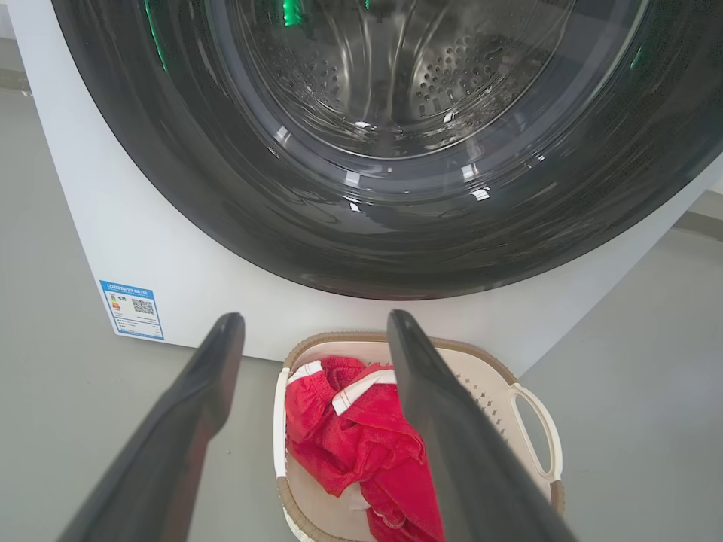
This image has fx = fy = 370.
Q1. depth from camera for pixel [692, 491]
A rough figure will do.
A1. Around 58 centimetres

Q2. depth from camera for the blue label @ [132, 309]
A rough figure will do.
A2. Around 45 centimetres

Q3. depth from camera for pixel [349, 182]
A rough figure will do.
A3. Around 35 centimetres

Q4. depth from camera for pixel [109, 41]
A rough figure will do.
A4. Around 22 centimetres

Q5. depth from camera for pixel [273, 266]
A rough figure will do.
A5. Around 36 centimetres

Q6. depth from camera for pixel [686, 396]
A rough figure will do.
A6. Around 72 centimetres

